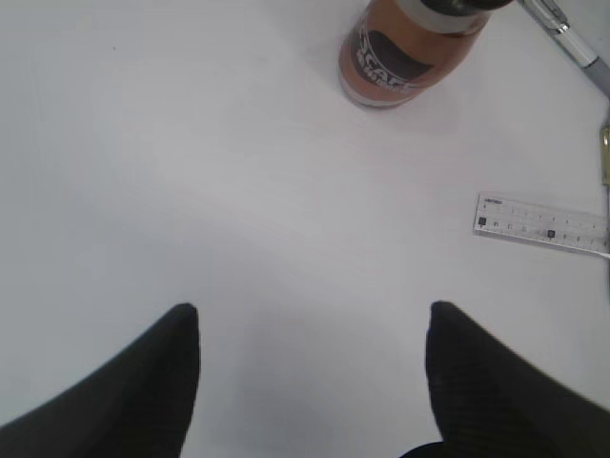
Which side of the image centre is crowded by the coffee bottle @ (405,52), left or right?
Right.
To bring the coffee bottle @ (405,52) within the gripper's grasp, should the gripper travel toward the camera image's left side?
No.
